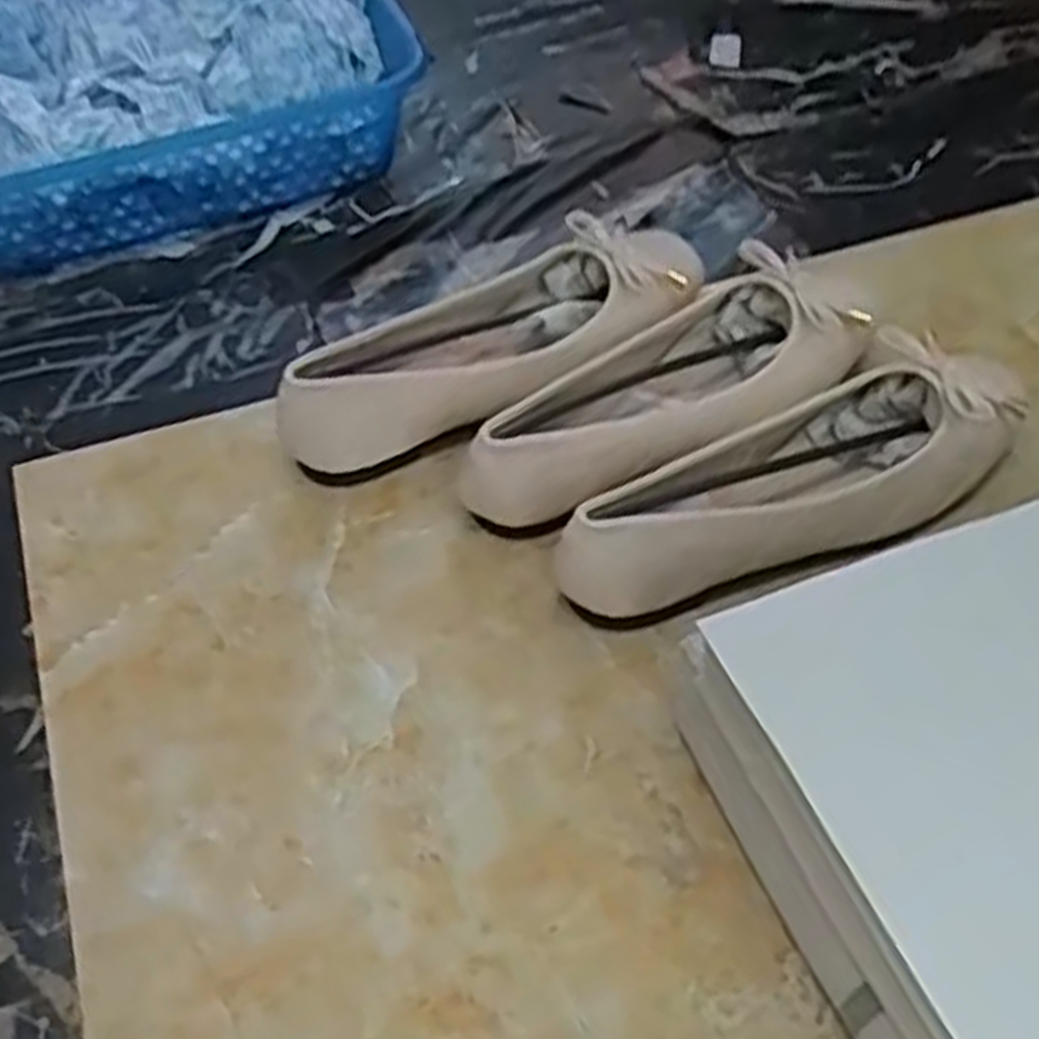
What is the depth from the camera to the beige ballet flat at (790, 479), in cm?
52.2
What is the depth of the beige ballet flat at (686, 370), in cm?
55.8
